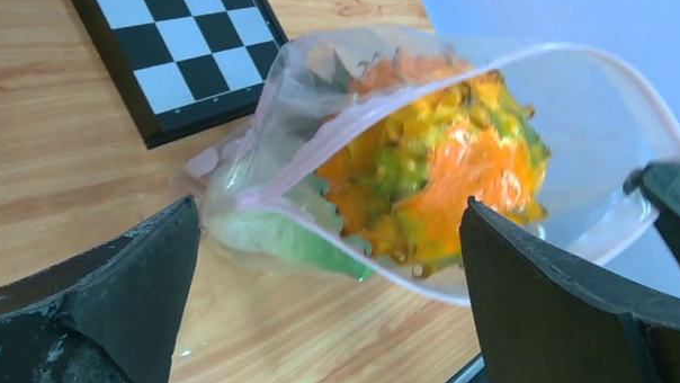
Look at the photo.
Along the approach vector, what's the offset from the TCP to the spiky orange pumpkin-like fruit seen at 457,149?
36 mm in the pointing direction.

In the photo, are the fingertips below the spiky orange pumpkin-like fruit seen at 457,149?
Yes.

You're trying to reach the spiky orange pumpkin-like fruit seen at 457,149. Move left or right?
I'd say right.

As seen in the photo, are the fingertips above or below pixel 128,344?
In the photo, the fingertips are above pixel 128,344.

